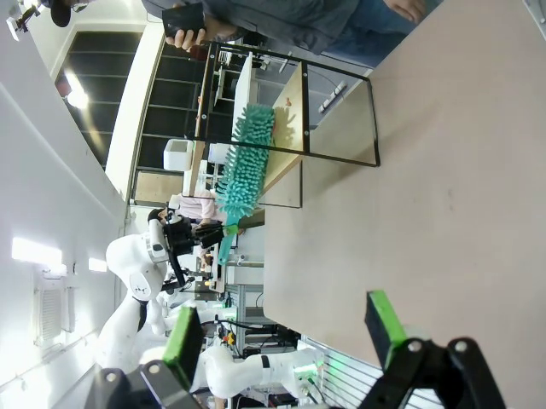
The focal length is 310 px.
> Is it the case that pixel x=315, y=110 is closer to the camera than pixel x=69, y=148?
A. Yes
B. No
A. Yes
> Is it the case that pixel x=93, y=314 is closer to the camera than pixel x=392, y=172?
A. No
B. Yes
A. No
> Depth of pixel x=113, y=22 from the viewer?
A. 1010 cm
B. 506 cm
B. 506 cm
